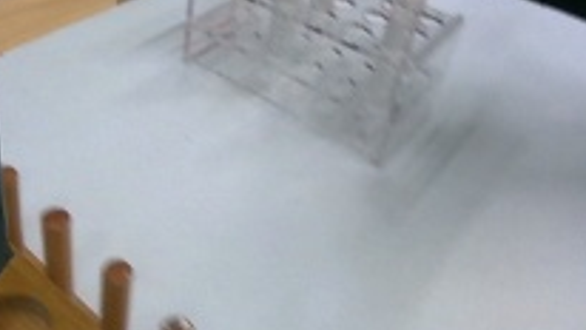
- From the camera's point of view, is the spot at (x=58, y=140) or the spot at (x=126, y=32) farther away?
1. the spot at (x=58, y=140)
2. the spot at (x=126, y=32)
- 2
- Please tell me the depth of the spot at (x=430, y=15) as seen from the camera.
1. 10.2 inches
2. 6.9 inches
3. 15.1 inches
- 3
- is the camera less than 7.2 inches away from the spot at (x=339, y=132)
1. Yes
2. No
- 2
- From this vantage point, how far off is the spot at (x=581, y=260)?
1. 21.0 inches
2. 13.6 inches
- 2
